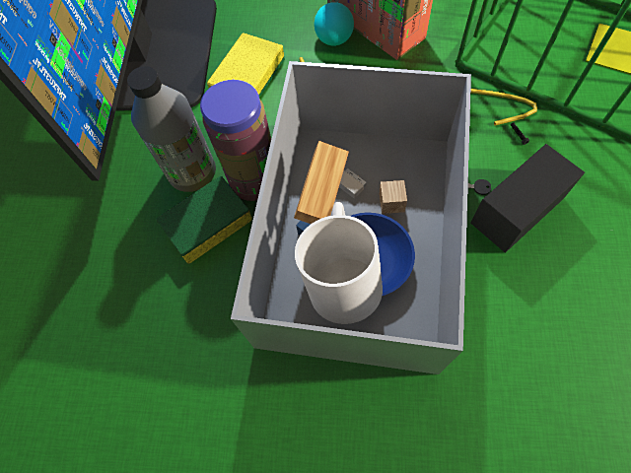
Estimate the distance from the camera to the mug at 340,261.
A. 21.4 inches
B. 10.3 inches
A.
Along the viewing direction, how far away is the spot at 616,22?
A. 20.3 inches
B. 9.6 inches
A.
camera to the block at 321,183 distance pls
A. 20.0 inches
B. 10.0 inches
A.
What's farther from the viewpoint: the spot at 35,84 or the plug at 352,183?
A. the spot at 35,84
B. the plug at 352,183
B.
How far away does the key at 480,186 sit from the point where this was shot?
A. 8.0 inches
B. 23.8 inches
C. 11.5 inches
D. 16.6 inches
B.
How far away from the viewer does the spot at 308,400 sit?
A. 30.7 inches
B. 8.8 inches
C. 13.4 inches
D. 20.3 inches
D.
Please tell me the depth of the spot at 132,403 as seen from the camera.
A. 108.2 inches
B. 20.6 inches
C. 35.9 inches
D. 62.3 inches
B.
